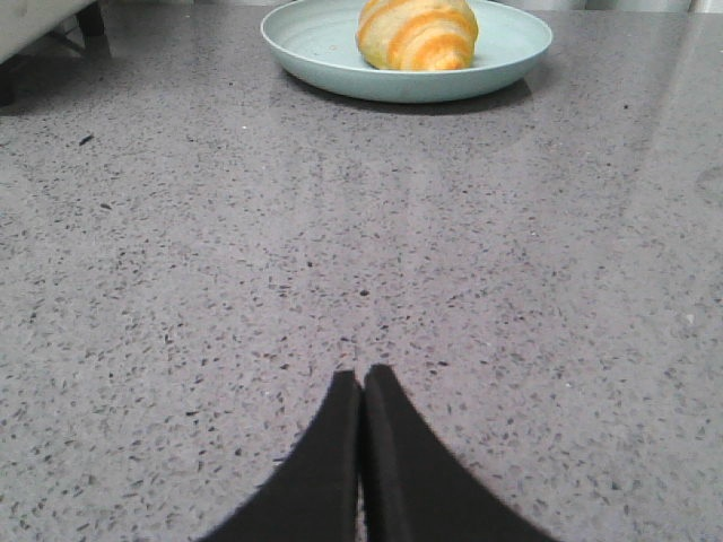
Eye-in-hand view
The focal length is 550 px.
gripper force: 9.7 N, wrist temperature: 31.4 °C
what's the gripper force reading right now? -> the gripper force is 9.7 N.
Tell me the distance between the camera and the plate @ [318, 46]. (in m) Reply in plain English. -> The plate @ [318, 46] sits about 0.432 m away.
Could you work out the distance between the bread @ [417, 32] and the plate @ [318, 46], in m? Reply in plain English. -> My estimate is 0.110 m.
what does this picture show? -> a speckled stone-look countertop with a croissant-like pastry on a pale green plate at the far side, and dark gripper fingers poking in from the bottom.
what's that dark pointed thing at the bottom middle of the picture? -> it looks like the closed fingers of the robot's gripper.
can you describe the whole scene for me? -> the view looks across a pinkish-grey speckled surface that's mostly empty. near the top there's a pale green plate holding a golden bread roll or croissant, and part of a light-coloured object with dark feet or supports sits in the top left corner. a dark pointed gripper comes in from the bottom middle.
